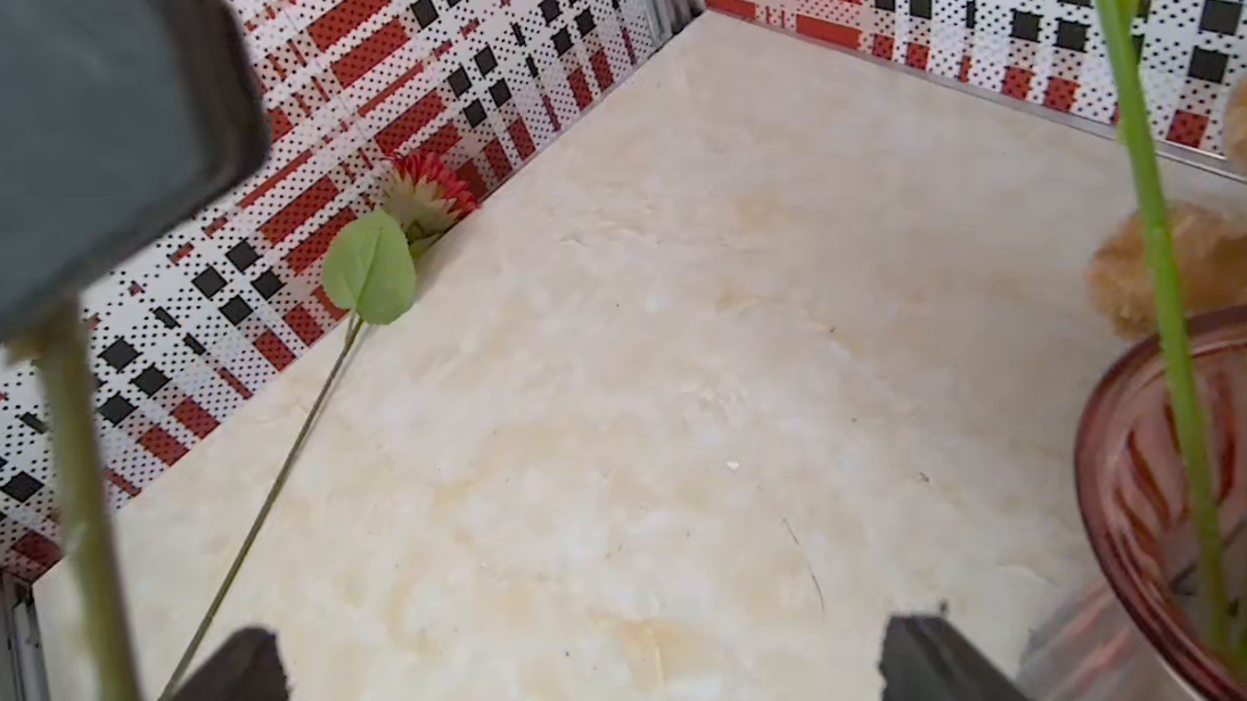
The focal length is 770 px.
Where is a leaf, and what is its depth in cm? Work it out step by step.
Position in the image: (370, 280)
Edge pixels: (345, 226), (394, 320)
Size in the image = sqrt((394 - 345)^2 + (320 - 226)^2) = 106 px
Real size ≈ 7.8 cm
Distance = focal length * real size / size in the image = 770 * 7.8 / 106 = 56.7 cm
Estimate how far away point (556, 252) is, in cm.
59.6
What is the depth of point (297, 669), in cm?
44.1
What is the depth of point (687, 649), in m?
0.382
